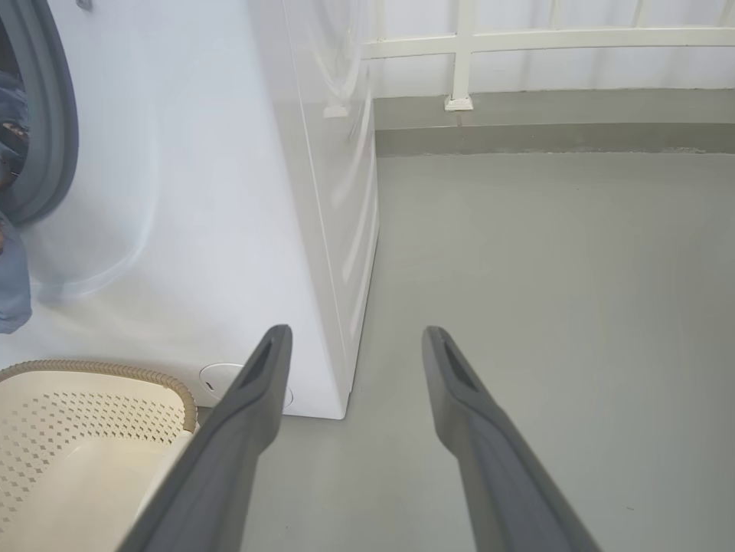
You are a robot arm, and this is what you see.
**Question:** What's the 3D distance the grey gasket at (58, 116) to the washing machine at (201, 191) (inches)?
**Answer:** 4.2 in.

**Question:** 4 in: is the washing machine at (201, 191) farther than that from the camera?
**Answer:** Yes.

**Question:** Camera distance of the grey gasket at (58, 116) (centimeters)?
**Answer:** 23.8 cm.

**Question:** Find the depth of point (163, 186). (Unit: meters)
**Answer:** 0.243 m.

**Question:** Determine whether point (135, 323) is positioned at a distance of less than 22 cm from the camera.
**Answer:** No.

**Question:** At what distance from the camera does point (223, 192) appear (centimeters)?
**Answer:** 24.0 cm.

